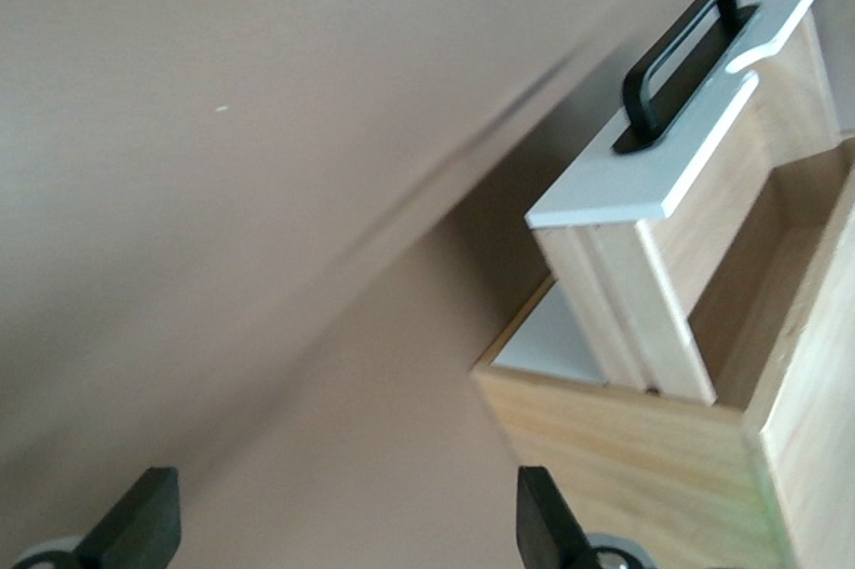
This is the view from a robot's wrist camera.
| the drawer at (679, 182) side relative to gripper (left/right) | right |
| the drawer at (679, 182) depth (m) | 0.27 |
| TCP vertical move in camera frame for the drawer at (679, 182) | up |
